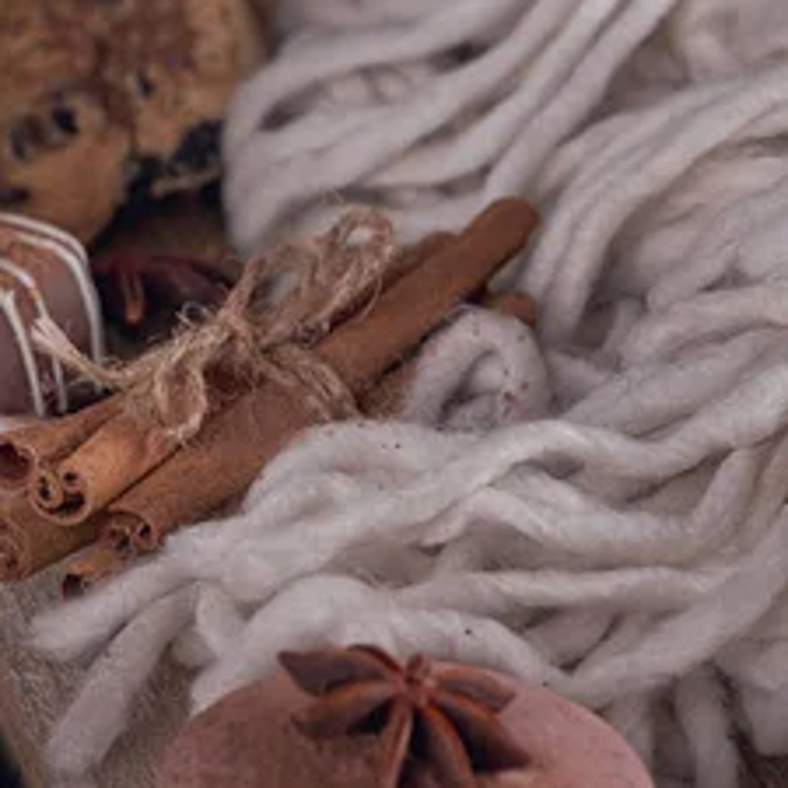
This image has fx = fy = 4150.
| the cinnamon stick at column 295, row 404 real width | 0.9 cm. |
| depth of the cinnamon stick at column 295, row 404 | 54.1 cm. |
